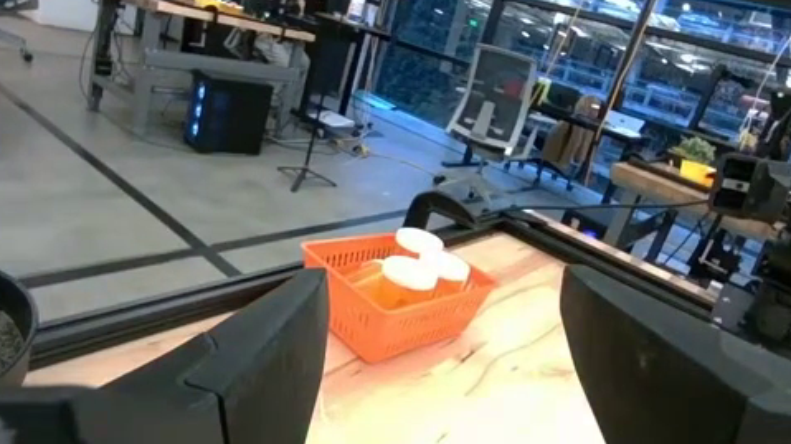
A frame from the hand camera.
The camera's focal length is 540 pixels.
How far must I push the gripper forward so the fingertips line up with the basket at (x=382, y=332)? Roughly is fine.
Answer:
~9 inches
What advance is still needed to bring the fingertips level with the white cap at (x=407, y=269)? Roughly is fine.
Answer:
~11 inches
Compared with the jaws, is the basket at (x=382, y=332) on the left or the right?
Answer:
left
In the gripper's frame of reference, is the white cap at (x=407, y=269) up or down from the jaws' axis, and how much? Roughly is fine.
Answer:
down: 6 inches
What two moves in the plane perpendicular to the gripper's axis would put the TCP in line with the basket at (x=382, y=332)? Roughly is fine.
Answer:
left: 1 inch; down: 7 inches
